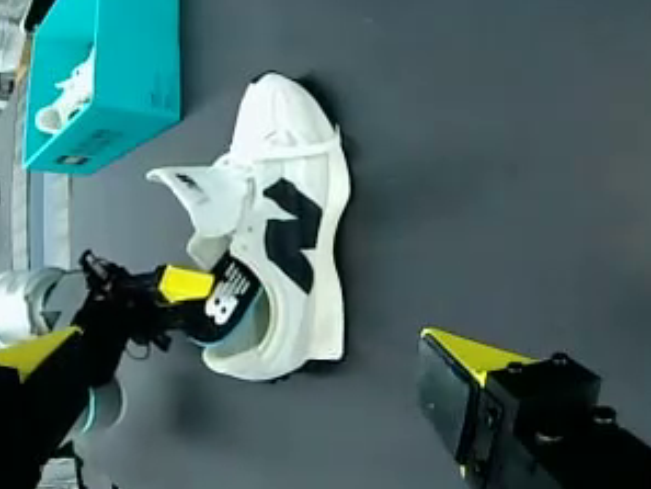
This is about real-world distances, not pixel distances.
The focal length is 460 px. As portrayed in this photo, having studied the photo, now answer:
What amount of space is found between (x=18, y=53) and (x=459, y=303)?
297.7 centimetres

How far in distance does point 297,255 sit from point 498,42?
246mm

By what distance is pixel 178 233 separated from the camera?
61.1 centimetres

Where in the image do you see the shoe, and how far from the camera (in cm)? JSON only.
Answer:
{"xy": [279, 224], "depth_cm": 39.1}

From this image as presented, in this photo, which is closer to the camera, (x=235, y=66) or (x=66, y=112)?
(x=235, y=66)

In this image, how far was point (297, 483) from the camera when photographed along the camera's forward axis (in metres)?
0.47

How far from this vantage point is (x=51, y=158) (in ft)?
2.26

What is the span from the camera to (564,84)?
0.969 ft

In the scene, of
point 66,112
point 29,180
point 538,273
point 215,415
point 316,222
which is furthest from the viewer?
point 29,180

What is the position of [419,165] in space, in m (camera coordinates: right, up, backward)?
(0.080, 0.064, -0.379)

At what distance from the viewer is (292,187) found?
15.81 inches

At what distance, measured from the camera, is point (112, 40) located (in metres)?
0.52

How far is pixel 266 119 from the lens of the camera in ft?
1.34

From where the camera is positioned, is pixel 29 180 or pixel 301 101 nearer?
pixel 301 101

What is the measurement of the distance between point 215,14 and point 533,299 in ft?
1.70

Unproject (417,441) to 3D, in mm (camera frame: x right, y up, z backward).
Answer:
(86, -178, -382)

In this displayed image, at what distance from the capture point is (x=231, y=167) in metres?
0.39

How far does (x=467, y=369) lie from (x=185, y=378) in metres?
0.58
